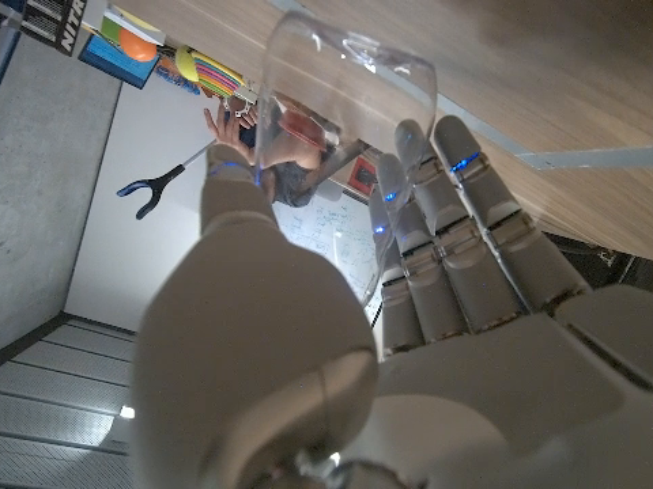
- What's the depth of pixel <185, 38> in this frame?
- Approximately 37.7 cm.
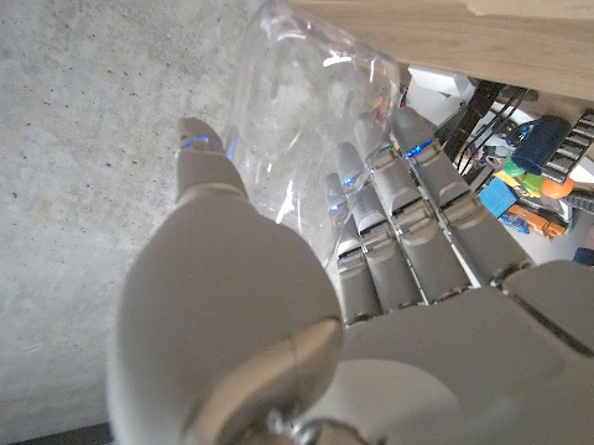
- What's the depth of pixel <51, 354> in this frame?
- Approximately 96.1 cm.
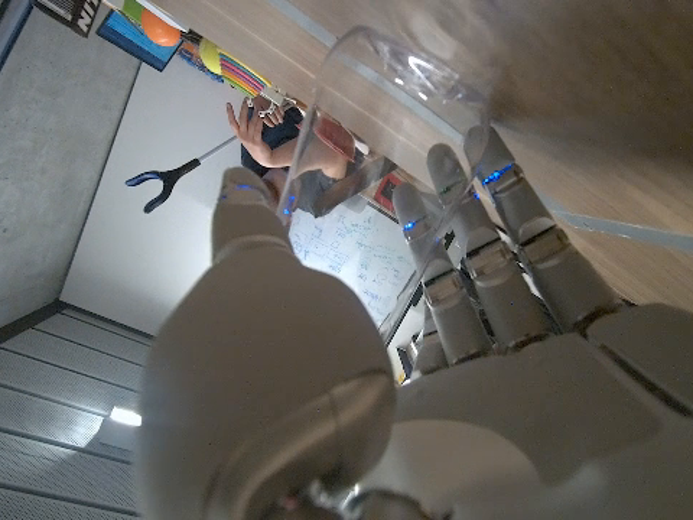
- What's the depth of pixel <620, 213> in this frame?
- Approximately 13.5 cm.
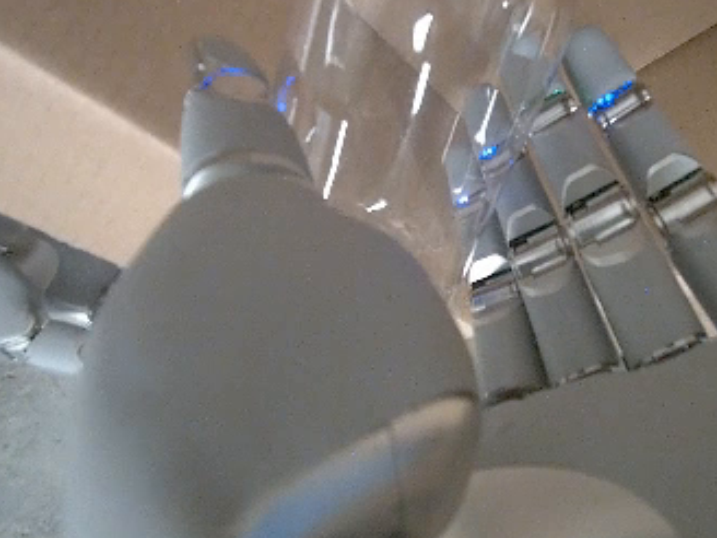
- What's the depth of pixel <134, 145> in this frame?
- Approximately 20.0 cm.
